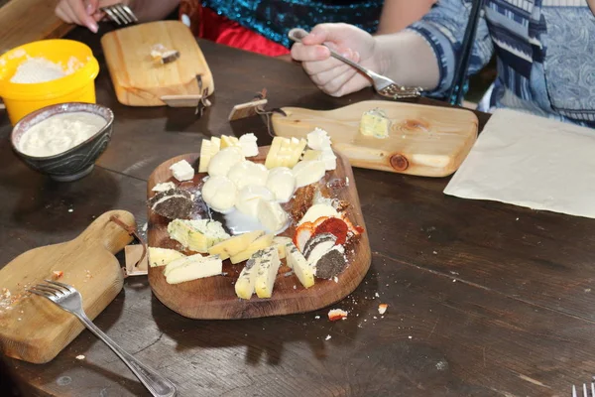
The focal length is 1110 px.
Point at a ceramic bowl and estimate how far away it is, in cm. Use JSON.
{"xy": [71, 156], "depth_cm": 135.3}
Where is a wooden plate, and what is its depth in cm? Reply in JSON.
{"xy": [286, 286], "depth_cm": 119.7}
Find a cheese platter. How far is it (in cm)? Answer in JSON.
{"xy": [256, 229], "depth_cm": 127.9}
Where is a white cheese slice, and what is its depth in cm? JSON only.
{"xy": [195, 269], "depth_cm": 119.8}
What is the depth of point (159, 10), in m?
1.884
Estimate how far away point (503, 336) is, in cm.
115.8
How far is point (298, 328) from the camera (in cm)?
117.5
